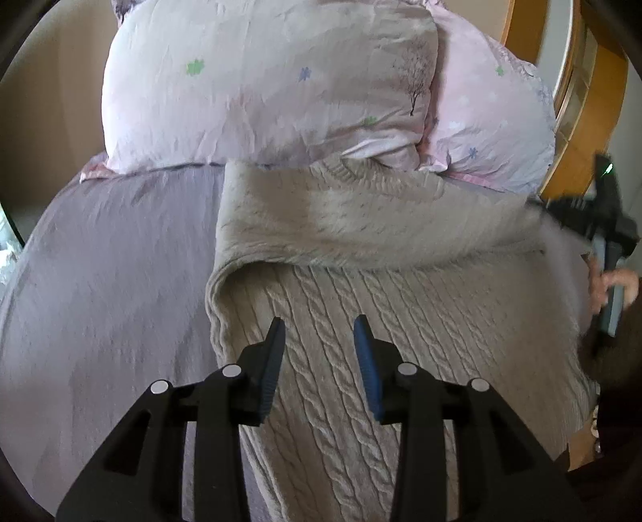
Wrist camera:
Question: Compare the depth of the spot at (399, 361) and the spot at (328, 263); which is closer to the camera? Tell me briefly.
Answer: The spot at (399, 361) is the nearer one.

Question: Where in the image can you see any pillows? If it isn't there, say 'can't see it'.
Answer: (273, 84)

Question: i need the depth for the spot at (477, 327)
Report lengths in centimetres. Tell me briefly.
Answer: Roughly 19.3 cm from the viewpoint.

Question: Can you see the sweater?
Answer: yes

